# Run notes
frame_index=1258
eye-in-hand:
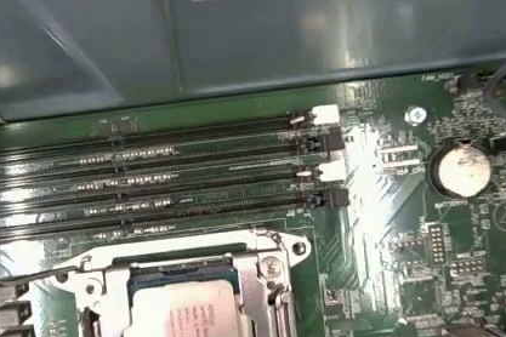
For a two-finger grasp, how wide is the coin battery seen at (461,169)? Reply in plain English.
Probably around 0.9 inches.

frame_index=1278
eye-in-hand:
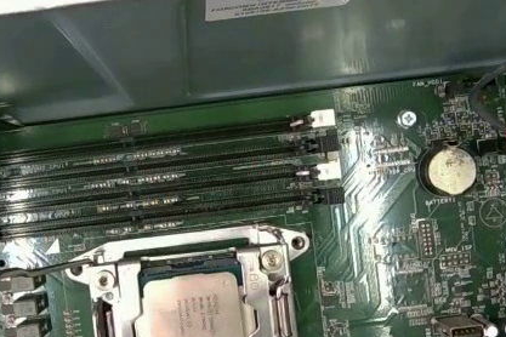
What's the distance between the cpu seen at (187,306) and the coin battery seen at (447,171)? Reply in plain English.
The distance is about 4.7 inches.

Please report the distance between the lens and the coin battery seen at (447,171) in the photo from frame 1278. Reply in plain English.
7.8 inches, roughly.

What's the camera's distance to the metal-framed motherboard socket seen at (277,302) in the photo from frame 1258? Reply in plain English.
7.3 inches, roughly.

